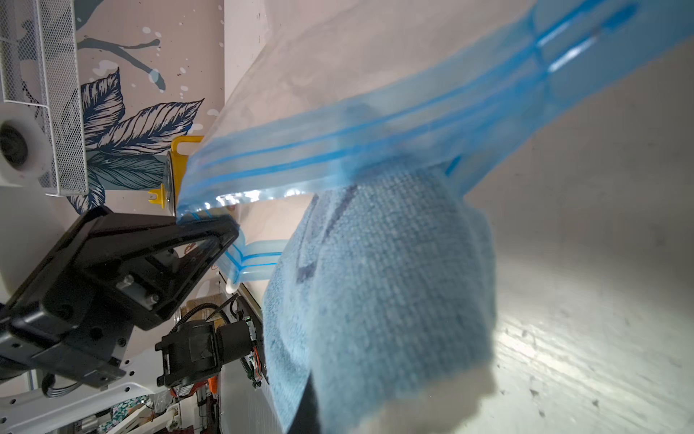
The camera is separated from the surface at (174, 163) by 47 cm.
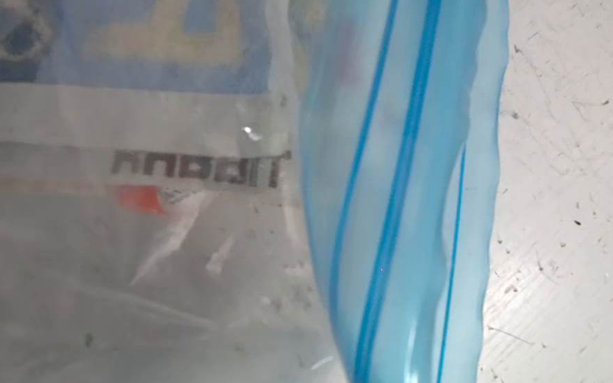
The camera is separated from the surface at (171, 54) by 18 cm.
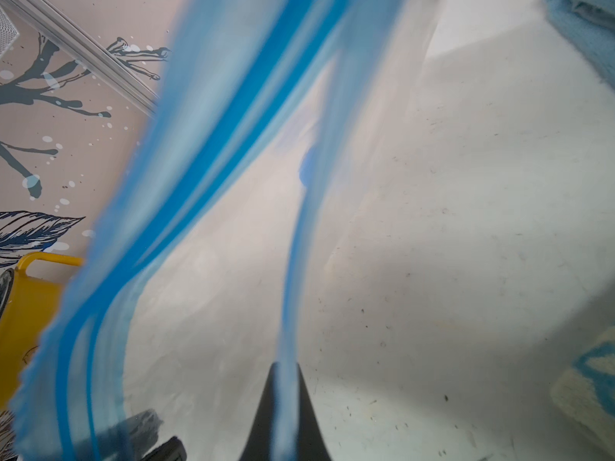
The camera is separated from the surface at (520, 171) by 18 cm.
